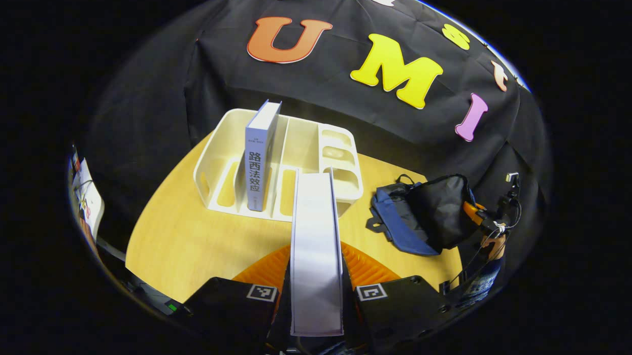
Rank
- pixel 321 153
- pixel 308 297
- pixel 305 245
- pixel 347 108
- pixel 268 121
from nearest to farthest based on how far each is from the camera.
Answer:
pixel 308 297 → pixel 305 245 → pixel 268 121 → pixel 321 153 → pixel 347 108

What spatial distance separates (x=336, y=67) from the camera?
0.46m

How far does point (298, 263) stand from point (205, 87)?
819mm

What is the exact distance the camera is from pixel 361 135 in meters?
0.66

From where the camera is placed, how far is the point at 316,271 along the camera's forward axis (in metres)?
0.09

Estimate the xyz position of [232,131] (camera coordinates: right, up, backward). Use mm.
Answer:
(-223, 140, -375)

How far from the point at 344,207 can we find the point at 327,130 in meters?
0.23

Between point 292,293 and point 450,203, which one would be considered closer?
point 292,293

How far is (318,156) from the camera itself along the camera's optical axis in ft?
1.21

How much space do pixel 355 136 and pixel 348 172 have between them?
0.37 meters

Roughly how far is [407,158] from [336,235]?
76.9 centimetres

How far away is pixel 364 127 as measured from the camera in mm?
629

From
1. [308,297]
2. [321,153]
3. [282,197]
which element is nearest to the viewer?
[308,297]

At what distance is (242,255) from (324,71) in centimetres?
69.3

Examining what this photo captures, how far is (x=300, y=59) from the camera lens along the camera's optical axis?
441 mm

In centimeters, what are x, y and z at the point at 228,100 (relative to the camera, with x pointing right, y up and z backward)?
(-37.8, 38.2, -54.7)

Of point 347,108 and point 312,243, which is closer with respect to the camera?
point 312,243

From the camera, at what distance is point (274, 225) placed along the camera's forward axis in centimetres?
35.5

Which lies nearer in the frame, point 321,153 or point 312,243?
point 312,243

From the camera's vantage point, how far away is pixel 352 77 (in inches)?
19.21

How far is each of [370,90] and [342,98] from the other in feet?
0.39

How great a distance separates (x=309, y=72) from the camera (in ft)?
1.58

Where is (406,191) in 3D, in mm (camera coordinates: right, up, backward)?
(344, -60, -538)
